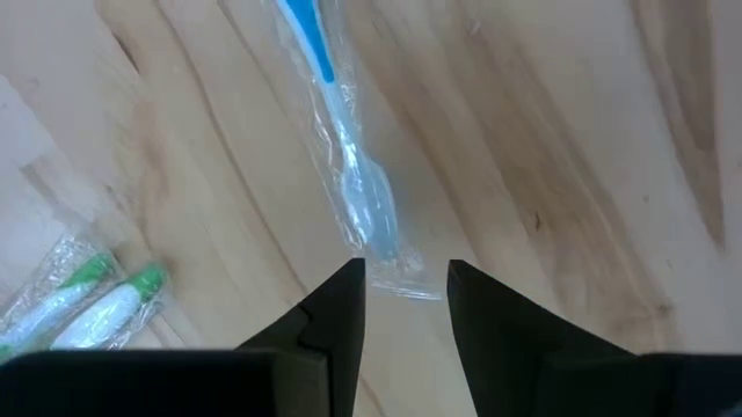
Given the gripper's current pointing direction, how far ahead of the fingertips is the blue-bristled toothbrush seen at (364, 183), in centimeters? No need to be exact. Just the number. 2
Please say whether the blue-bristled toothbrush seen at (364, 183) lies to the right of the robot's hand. Nope
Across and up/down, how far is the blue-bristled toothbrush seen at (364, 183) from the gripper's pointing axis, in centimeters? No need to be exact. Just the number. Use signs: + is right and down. -1, -2
